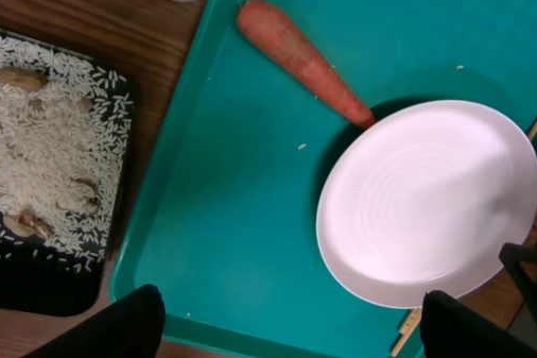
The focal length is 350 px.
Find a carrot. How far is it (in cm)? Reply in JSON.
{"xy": [267, 28], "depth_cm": 21.7}
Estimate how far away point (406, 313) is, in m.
0.347
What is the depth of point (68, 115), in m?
0.237
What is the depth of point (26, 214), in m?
0.254
